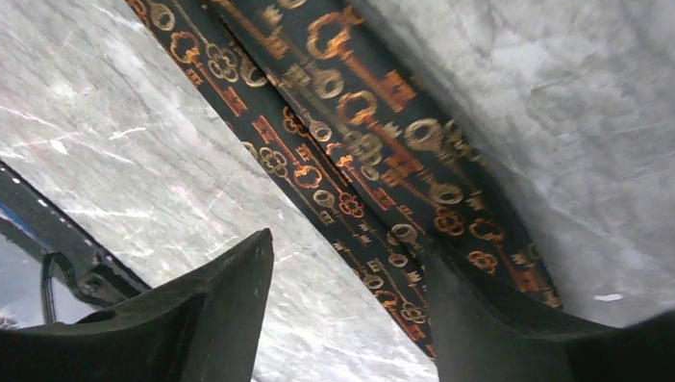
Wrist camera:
Tell me: the spot at (460,242) or the spot at (84,114), which is nearer the camera? Reply in plain English. Measured from the camera, the closer of the spot at (460,242) and the spot at (84,114) is the spot at (460,242).
Distance of the spot at (480,132) from the lens? Reply in plain English. As far as I can tell, the spot at (480,132) is 12cm from the camera.
Not the pixel distance, the real one: how far is the spot at (480,132) from the spot at (544,25)? Reply in plain English. The segment joining the spot at (480,132) and the spot at (544,25) has a length of 3cm.
In terms of depth, which comes first from the camera: the spot at (537,102) or the spot at (78,243)? Reply in plain English. In this photo, of the spot at (537,102) and the spot at (78,243), the one closer to the camera is the spot at (537,102).
What is the Euclidean distance between the spot at (449,337) and the spot at (460,242)? Reply in plain English. Between the spot at (449,337) and the spot at (460,242), the distance is 4cm.
Can you tell how far the spot at (544,25) is from the camera? Reply in plain English. From where the picture was taken, the spot at (544,25) is about 9cm away.
Work out how far the spot at (449,337) is from the camera's viewpoint. Reply in plain English. In this image, the depth of the spot at (449,337) is roughly 10cm.
In the actual world, the spot at (78,243) is how far from the spot at (537,102)? Reply in plain English. Going straight from the spot at (78,243) to the spot at (537,102) covers 32cm.
